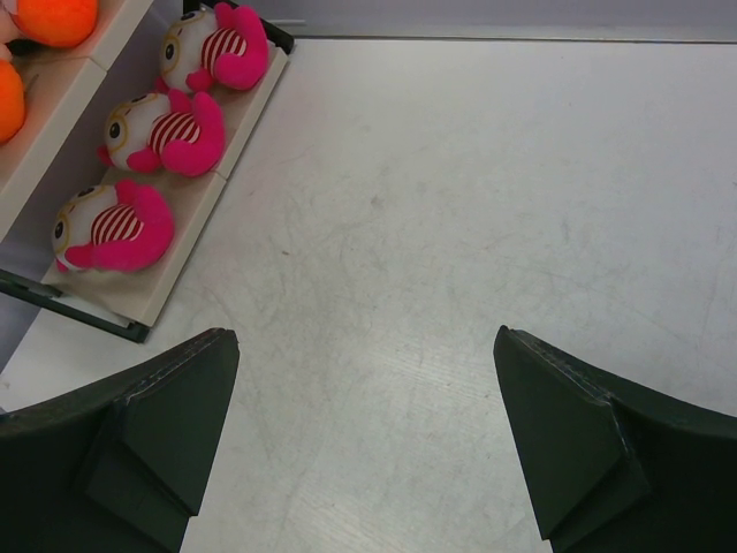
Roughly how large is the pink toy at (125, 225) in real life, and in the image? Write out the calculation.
Real span ≈ 16.1 cm
Endpoints: (55, 225), (173, 225)
Apparent span = 173 − 55 = 118 px
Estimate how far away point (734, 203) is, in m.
0.403
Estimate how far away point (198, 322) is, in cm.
57.7
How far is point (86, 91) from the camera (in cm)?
46.5
